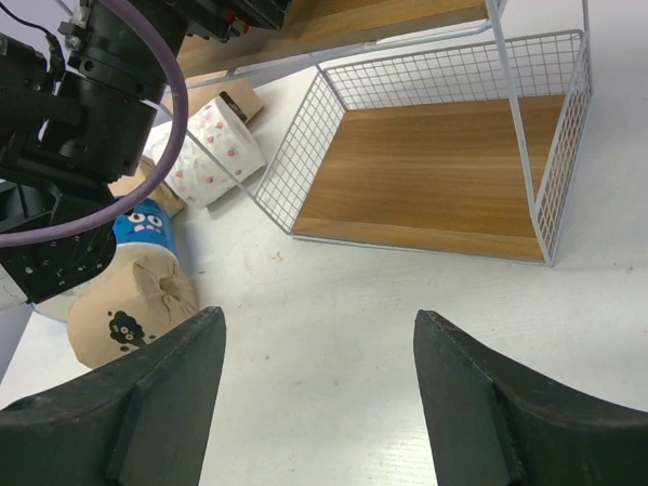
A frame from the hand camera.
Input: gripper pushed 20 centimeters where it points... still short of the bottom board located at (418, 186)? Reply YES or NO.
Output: YES
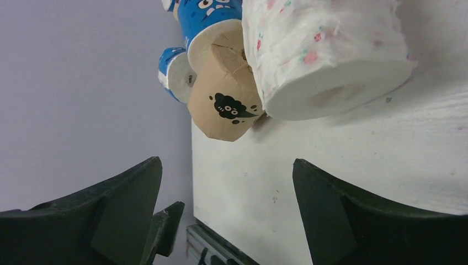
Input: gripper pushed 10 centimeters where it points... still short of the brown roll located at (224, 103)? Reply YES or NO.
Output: YES
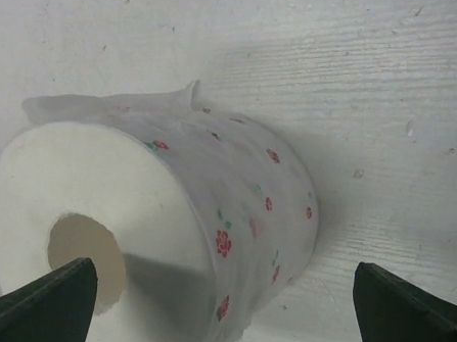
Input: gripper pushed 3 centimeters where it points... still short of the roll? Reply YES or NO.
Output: NO
